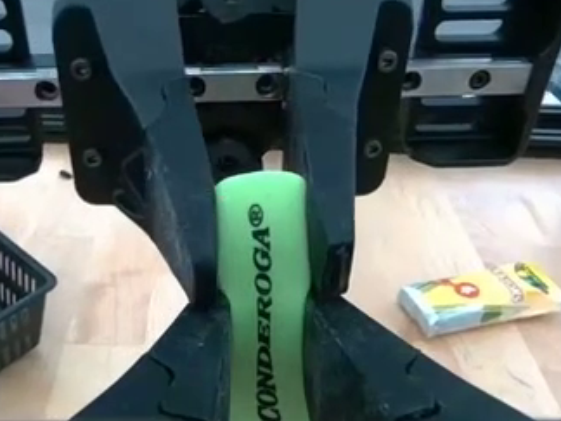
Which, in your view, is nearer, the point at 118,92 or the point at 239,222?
the point at 239,222

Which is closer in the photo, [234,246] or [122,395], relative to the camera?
[122,395]

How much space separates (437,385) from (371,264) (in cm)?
34.1

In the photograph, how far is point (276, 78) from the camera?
0.150 m

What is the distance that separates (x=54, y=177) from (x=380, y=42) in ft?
1.240

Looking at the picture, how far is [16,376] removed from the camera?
0.299 m

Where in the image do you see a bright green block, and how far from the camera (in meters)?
[265,286], 0.100 meters

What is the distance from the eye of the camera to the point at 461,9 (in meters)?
0.163

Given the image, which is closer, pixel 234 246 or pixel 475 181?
pixel 234 246

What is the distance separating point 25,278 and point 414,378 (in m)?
0.282

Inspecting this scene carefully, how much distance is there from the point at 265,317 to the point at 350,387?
0.091ft

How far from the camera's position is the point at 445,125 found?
182 millimetres

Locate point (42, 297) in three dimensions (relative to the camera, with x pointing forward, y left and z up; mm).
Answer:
(287, 128, -46)

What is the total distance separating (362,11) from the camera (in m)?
0.140

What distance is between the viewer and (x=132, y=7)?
0.133m

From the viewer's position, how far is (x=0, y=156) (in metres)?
0.157

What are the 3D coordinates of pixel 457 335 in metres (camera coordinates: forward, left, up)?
(0.364, -0.108, -0.077)

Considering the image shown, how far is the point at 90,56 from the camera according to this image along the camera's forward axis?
0.424ft
